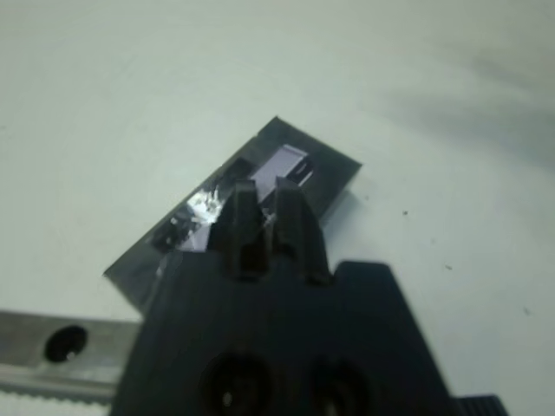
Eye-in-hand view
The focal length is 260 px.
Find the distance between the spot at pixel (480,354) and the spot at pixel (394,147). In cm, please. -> About 10.4 cm.
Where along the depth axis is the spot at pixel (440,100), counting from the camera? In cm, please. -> About 15.9 cm.
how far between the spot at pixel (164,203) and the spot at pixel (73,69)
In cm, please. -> About 13.8 cm.
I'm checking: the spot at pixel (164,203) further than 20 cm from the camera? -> No.
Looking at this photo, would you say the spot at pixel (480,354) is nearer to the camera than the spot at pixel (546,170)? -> Yes.
